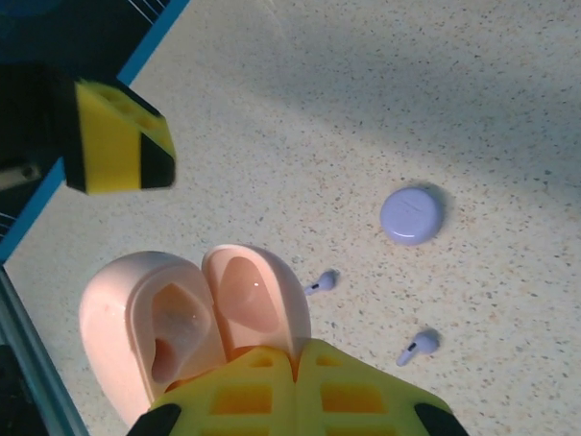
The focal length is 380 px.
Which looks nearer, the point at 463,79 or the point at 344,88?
the point at 463,79

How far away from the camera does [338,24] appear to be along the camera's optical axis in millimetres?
450

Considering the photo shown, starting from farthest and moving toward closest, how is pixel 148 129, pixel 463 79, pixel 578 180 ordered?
pixel 463 79 → pixel 578 180 → pixel 148 129

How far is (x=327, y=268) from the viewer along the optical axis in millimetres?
342

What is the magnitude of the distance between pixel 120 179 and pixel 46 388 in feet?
1.364

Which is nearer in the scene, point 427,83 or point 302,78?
point 427,83

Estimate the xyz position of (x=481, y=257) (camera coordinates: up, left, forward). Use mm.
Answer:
(-31, -147, 287)

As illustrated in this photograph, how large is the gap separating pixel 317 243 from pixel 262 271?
0.920 ft

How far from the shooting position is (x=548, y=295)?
25.8 cm

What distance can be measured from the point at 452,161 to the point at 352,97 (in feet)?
0.433

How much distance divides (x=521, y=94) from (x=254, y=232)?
0.899 feet

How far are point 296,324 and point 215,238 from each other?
34.7 centimetres

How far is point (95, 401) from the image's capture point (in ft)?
1.348

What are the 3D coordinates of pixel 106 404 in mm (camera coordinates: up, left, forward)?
(-203, 201, 403)

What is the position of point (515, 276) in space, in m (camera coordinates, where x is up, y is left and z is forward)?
(-0.042, -0.164, 0.272)

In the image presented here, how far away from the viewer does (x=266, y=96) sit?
0.462 m

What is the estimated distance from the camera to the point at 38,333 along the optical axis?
502 millimetres

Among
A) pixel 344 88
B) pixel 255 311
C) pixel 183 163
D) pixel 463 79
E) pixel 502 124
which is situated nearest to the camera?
pixel 255 311

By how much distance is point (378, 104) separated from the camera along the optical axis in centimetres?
38.2

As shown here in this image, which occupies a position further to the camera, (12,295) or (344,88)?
(12,295)

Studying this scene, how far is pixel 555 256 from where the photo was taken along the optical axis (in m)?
0.265

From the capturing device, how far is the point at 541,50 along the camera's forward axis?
324 millimetres

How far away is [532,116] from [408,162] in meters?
0.104
